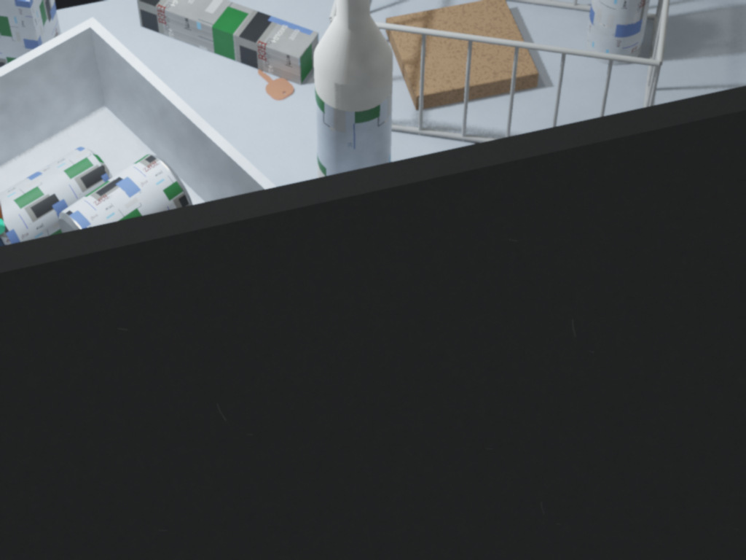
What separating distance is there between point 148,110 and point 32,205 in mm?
162

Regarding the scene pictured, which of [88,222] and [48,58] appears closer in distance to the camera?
[88,222]

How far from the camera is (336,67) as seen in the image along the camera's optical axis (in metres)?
1.554

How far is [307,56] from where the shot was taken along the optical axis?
180.2cm

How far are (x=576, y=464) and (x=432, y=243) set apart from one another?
14.35 inches

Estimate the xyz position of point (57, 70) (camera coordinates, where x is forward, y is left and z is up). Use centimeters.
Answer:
(170.6, 32.6, 21.6)

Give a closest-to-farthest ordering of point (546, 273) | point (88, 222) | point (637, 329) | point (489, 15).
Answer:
point (546, 273), point (637, 329), point (88, 222), point (489, 15)

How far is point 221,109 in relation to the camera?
5.885 ft

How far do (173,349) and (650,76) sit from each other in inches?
34.53

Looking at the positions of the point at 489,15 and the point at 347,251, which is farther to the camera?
the point at 489,15

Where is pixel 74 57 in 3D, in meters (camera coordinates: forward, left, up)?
(1.712, 0.309, 0.230)

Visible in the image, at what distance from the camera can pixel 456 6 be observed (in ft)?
6.101

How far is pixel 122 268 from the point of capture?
1.001 metres

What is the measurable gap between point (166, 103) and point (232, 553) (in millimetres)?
523

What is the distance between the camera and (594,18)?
180.3 cm

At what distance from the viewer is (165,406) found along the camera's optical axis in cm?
112.9

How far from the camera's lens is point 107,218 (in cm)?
153.5
